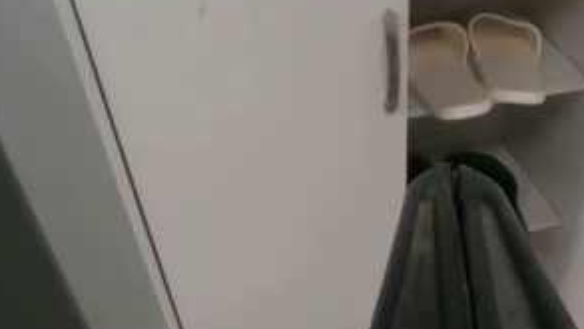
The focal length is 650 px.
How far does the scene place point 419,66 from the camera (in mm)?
725

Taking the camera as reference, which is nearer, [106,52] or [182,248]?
[106,52]

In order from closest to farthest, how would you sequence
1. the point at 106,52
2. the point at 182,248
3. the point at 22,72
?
the point at 106,52
the point at 182,248
the point at 22,72

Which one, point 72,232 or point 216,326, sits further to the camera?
point 72,232

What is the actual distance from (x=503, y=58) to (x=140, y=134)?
1.334 feet

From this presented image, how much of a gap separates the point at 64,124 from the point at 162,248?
30.7cm

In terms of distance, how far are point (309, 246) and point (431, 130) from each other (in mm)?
350

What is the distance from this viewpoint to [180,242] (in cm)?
64.0

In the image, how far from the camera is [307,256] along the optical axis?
682 mm

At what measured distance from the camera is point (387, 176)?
639mm

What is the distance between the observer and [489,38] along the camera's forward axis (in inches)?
29.51

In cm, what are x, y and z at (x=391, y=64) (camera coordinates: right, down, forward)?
(8.4, -8.4, 55.7)

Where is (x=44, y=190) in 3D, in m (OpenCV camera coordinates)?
(-0.318, 0.036, 0.919)

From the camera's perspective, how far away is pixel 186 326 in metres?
0.71

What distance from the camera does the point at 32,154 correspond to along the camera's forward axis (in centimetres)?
88.8

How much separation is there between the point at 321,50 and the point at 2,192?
479mm

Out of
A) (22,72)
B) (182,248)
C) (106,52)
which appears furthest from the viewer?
(22,72)

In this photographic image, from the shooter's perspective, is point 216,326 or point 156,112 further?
point 216,326

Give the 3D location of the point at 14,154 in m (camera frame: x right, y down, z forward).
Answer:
(-0.339, -0.010, 0.884)

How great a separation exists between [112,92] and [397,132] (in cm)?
24.3

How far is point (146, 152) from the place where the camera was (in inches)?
22.75

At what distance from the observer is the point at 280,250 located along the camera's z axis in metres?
0.67

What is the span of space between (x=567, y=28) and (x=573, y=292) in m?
0.33
